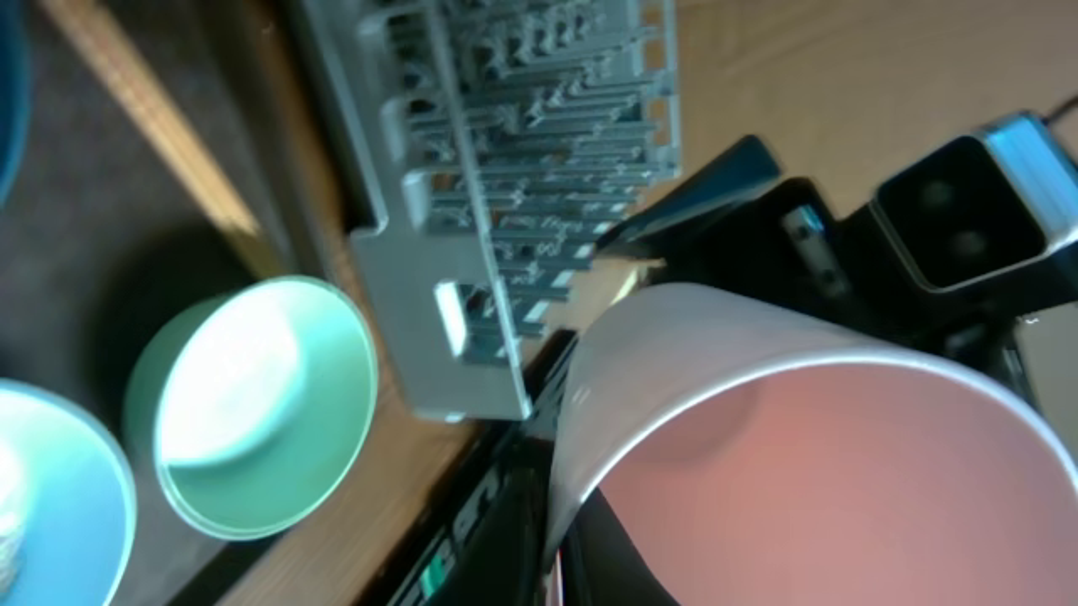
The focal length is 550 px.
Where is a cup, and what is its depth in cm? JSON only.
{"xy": [253, 388], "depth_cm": 28.7}
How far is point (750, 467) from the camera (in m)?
0.12
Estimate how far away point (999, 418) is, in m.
0.07
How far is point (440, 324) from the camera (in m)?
0.36
